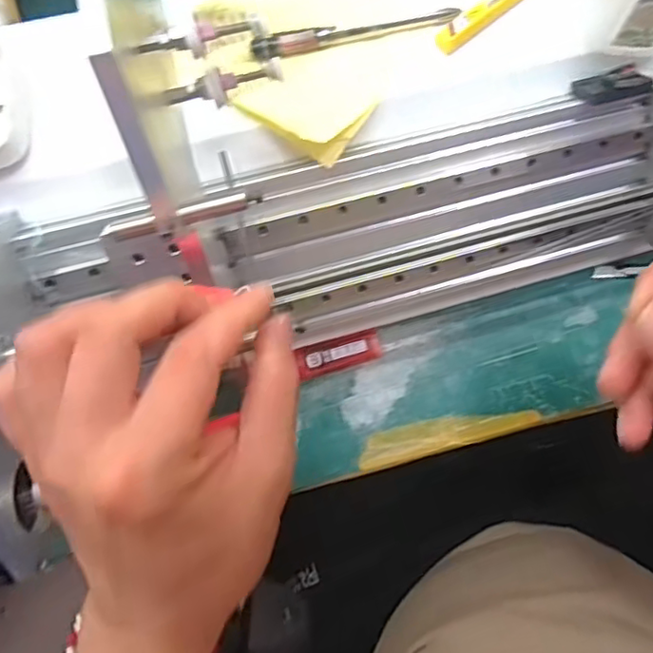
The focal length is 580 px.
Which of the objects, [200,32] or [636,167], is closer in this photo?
[200,32]

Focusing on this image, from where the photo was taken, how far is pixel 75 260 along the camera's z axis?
0.376 meters

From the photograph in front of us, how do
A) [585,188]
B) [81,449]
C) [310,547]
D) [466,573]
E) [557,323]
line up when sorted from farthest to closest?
[310,547] → [466,573] → [557,323] → [585,188] → [81,449]

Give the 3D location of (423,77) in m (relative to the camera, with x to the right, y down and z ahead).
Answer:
(0.063, -0.160, 0.345)

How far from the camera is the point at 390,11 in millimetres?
346

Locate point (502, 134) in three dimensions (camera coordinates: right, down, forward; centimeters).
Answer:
(11.6, -12.6, 35.3)

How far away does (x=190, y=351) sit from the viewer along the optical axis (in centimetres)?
23.8

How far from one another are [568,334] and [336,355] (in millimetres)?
176

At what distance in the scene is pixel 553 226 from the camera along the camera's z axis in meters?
0.377

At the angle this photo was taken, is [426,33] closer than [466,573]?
Yes

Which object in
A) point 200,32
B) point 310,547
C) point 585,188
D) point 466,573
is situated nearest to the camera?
point 200,32

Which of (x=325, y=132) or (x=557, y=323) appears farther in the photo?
(x=557, y=323)

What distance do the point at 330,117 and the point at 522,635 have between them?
323mm

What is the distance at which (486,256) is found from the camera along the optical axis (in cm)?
38.4

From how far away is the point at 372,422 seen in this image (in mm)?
445

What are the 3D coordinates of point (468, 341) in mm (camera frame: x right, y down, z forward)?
(111, 8, 447)

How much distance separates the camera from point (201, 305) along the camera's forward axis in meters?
0.259

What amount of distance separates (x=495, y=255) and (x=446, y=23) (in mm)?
158

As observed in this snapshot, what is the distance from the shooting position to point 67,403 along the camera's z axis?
234mm

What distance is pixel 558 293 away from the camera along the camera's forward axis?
438mm

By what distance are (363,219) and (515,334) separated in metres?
0.164

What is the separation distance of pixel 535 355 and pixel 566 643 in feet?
0.575

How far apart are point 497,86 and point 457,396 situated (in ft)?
0.742
